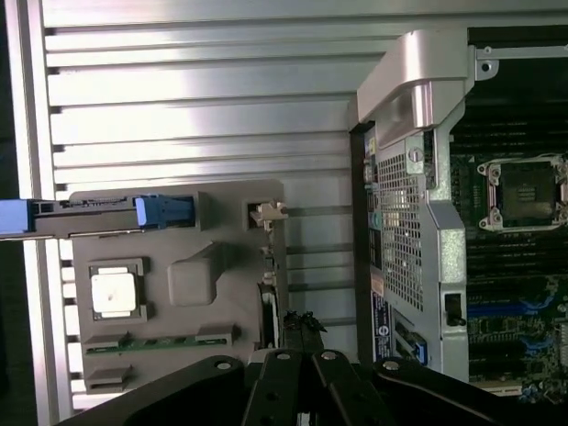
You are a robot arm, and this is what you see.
[request] If I drew a straight line from the spot at [209, 159] to the spot at [336, 309], how long would it be? (Unit: centimetres) Roughly is fine. Say it as you would aloud.
[reply] twenty-one centimetres
[request] At what distance from the camera does the spot at [242, 227] appear? (Unit: centimetres) Roughly is fine. Say it as you would aloud.
[reply] thirty-seven centimetres
[request] does the spot at [166, 240] exceed 60 centimetres in distance from the camera
[reply] no
[request] I'm wondering how far the spot at [62, 124] is from the spot at [242, 227]. (Unit: centimetres) Roughly is fine. Say it as you would aloud.
[reply] twenty-one centimetres
[request] Estimate the distance that separates the spot at [346, 274] and the spot at [111, 318]. (Unit: centimetres) Roughly is fine. Say it as you would aloud.
[reply] twenty-four centimetres
